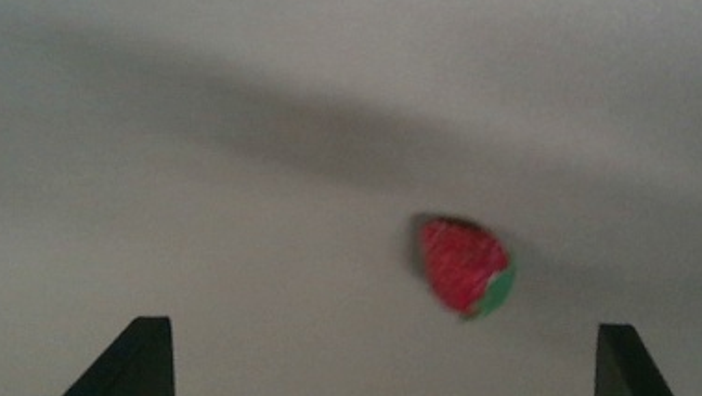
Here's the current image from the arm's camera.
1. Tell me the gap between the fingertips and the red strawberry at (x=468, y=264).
It's 3.6 in.
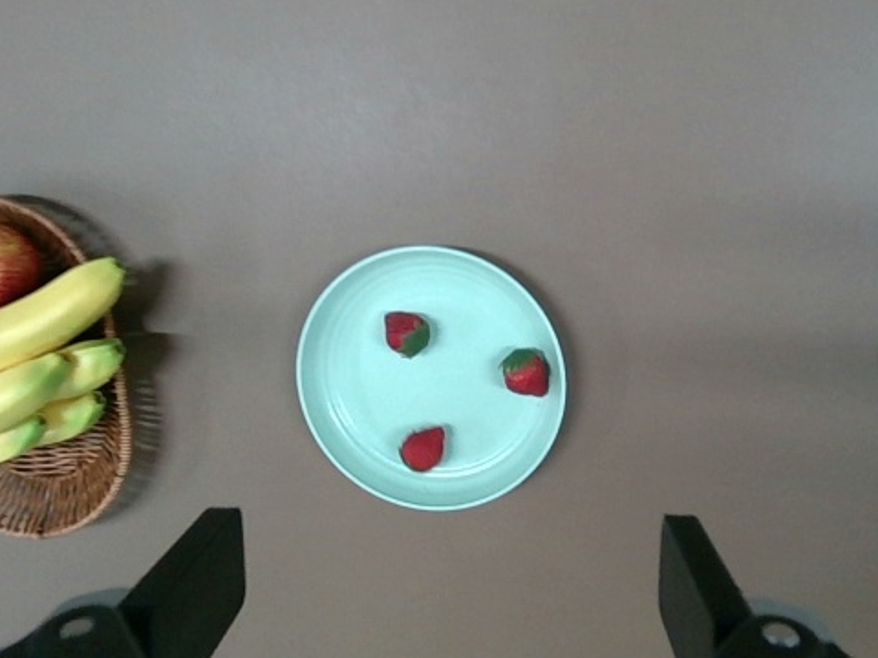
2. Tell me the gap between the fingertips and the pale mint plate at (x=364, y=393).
It's 15.4 in.
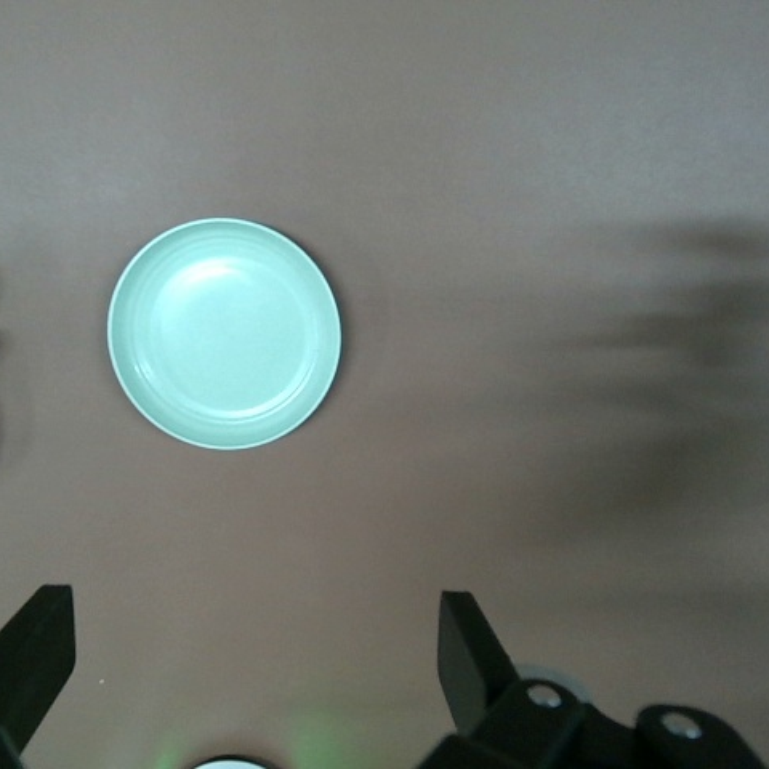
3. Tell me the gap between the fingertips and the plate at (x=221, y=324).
It's 15.9 in.
